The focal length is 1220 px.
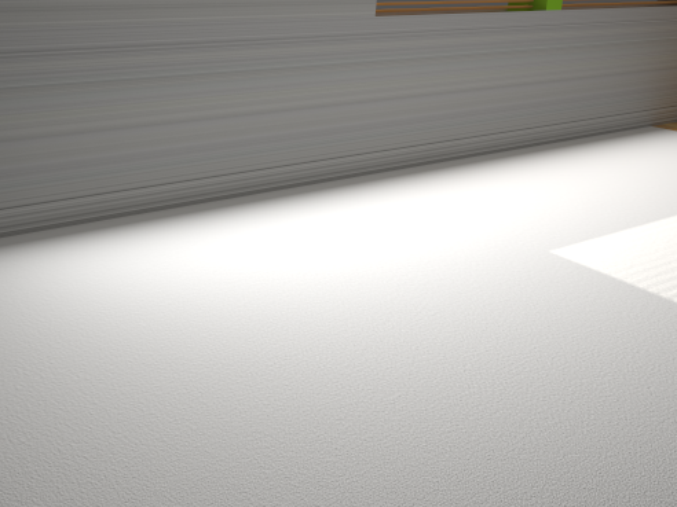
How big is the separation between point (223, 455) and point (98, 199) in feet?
5.83

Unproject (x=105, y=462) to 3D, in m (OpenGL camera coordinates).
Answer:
(-0.46, -0.41, -2.40)

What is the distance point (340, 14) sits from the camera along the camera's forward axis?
475 cm

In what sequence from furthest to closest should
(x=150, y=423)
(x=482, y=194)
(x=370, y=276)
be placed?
(x=482, y=194)
(x=370, y=276)
(x=150, y=423)

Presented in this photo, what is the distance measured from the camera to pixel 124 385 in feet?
9.10

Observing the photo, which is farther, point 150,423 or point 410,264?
point 410,264

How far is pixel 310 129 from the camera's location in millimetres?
4783

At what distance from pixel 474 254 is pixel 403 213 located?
52 cm

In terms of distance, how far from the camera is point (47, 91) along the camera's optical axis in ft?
12.4

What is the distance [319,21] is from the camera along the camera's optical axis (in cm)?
467

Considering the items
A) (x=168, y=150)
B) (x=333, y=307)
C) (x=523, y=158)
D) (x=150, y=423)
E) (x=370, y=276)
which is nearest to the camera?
(x=150, y=423)

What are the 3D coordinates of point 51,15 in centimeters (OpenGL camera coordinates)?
(-90, 75, -372)

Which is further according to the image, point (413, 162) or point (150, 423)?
point (413, 162)

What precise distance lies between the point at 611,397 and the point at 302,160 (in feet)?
6.85

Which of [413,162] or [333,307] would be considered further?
[413,162]

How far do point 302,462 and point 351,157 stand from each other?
8.73 ft

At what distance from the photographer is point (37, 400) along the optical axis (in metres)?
2.65

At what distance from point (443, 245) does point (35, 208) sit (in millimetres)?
1373

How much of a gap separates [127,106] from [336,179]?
1184 millimetres

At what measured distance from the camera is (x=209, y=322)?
3.23m

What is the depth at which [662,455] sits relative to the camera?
8.87 ft

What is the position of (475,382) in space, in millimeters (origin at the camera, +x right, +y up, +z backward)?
(327, -310, -3001)

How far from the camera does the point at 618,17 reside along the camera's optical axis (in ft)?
20.9
